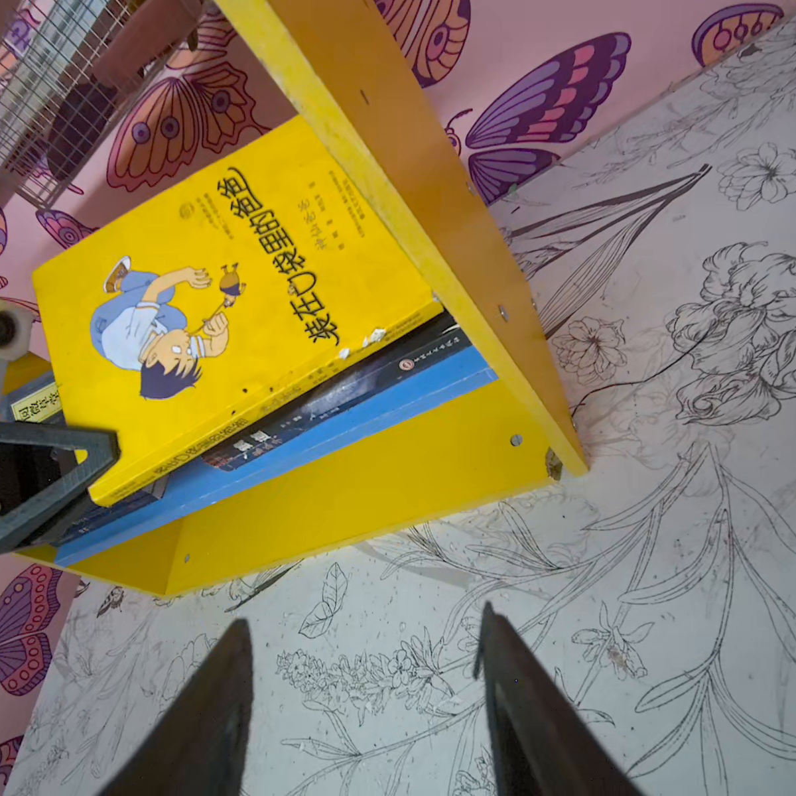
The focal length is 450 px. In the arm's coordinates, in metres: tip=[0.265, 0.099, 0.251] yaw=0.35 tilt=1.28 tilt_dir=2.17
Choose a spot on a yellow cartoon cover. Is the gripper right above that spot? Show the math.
Yellow cartoon cover: pixel (250, 283)
Spot straight below the gripper: (643, 740)
Offset right in the picture ≈ -0.077 m
Offset up in the picture ≈ 0.183 m
Picture right, in the arm's axes = (cos(yaw), sin(yaw)) = (cos(0.35), sin(0.35)) = (0.939, 0.343)
Picture up, in the arm's axes = (-sin(yaw), cos(yaw)) = (-0.343, 0.939)
Move = offset right × picture right + offset up × picture up = -0.077 × (0.939, 0.343) + 0.183 × (-0.343, 0.939) = (-0.135, 0.145) m
Goal = tip + move = (0.265, 0.099) + (-0.135, 0.145) = (0.130, 0.244) m
Length of the move = √((-0.135)² + 0.145²) = 0.198 m
Lined up (within 0.02 m)? 0.198 ≥ 0.02, so no
